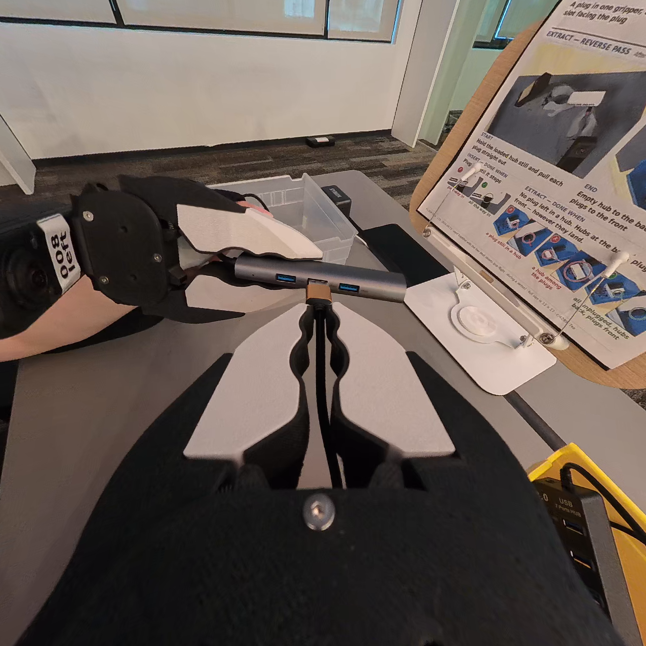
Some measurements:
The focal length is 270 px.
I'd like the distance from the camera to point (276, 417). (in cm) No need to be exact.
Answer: The camera sees point (276, 417) at a depth of 7cm.
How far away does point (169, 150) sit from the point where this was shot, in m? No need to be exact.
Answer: The distance between the lens and point (169, 150) is 2.38m.
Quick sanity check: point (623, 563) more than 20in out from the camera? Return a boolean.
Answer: False
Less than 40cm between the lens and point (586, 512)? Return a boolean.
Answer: True
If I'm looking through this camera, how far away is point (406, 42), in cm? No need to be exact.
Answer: The estimated depth of point (406, 42) from the camera is 260cm.
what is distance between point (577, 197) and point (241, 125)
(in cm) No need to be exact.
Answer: Measured point to point, point (577, 197) and point (241, 125) are 293cm apart.
